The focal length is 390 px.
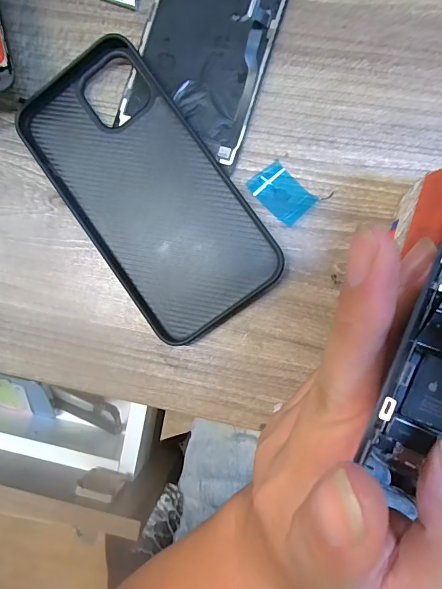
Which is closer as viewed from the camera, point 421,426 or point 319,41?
point 421,426

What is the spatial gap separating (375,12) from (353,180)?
9.4cm

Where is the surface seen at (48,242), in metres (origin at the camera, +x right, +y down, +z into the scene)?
(-0.101, -0.031, 0.232)

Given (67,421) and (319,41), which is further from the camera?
(67,421)

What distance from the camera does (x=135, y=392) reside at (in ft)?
0.737

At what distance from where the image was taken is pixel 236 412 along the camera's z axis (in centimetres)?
22.0

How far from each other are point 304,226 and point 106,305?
12.1cm

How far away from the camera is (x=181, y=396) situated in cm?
22.3

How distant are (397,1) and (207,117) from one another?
121 millimetres

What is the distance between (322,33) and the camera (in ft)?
0.725

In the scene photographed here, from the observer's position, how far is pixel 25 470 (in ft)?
1.205

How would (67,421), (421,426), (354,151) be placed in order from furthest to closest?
(67,421)
(354,151)
(421,426)

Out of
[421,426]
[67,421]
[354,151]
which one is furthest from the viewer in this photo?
[67,421]

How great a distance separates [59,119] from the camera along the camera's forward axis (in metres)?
0.227

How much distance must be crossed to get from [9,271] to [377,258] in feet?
0.693

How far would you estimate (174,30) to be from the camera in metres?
0.226

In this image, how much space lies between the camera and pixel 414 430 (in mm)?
167

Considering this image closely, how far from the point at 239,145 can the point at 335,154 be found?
54 mm

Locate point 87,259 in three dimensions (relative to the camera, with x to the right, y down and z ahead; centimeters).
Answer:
(-7.8, -2.0, 23.0)

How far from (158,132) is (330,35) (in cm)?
11.0

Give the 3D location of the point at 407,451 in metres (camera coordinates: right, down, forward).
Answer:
(0.079, 0.067, 0.168)

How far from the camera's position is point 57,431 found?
18.18 inches

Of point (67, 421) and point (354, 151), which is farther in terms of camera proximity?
point (67, 421)
